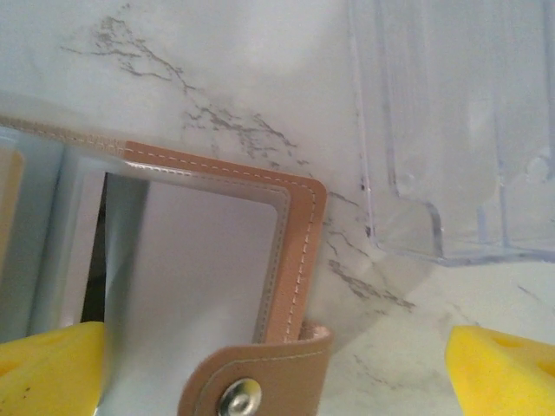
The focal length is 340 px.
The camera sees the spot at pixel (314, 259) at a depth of 3.8 inches.
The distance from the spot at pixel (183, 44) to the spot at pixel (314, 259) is 2.9 inches.
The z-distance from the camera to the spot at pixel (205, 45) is 3.9 inches.
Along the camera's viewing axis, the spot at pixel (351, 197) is 4.0 inches out.
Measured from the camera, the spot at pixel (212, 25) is 3.9 inches away.
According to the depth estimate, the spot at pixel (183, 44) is 3.9 inches from the camera.
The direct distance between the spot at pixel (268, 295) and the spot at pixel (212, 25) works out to 3.1 inches.
